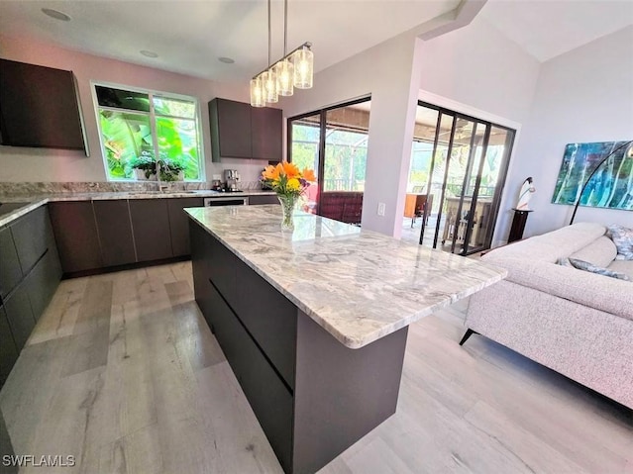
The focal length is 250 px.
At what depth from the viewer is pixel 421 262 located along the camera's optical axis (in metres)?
1.16

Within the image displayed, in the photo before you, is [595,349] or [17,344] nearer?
[595,349]

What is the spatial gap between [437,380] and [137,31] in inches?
151

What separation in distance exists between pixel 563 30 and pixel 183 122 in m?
5.28

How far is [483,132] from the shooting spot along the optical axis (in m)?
3.63

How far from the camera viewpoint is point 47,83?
2562 millimetres

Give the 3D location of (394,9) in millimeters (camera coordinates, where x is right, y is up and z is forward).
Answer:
(611, 1778, 1984)

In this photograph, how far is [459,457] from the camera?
3.94 ft

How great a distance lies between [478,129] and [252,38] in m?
3.12

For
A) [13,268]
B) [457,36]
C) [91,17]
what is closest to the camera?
[13,268]

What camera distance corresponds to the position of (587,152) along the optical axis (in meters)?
3.73

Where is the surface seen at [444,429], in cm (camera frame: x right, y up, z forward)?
(67, -101, 133)

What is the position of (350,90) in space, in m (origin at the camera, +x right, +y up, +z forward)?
(0.38, 1.66, 2.88)

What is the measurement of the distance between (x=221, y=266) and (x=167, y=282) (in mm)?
1634

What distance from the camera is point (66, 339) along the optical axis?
6.21 ft

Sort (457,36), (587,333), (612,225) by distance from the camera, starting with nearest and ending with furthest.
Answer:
(587,333) < (457,36) < (612,225)

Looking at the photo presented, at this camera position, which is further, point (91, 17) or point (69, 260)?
point (69, 260)

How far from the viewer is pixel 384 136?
2.56 metres

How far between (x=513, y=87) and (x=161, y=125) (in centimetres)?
510

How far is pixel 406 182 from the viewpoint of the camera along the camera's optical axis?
2558mm

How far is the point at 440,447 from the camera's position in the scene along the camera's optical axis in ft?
4.08

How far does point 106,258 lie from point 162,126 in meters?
1.95

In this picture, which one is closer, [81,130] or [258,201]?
[81,130]
